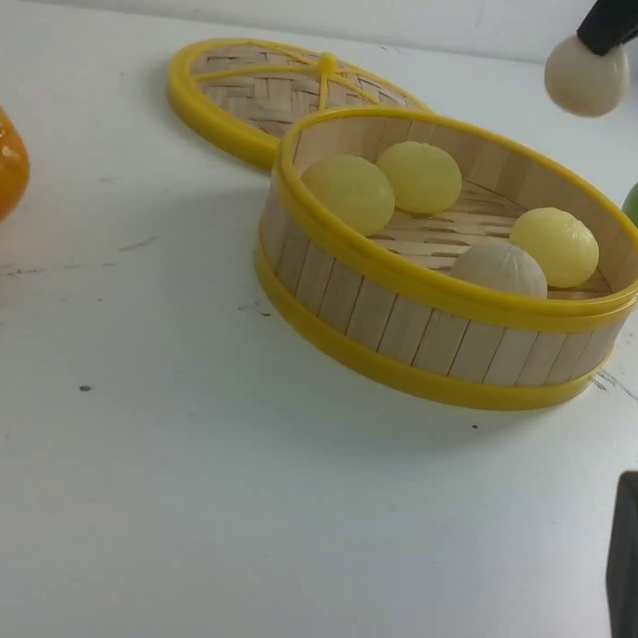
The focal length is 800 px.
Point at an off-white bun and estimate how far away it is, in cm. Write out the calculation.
Position in the image: (586, 76)
Edges: (545, 68), (627, 86)
Apparent span = sqrt((627 - 545)^2 + (86 - 68)^2) = 84 px
Physical span: about 5.1 cm
Distance from the camera = focal length * physical span / apparent span = 800 * 5.1 / 84 = 48.6 cm
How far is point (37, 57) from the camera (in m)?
0.583
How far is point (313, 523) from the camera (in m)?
0.316
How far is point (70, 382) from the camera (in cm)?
33.6
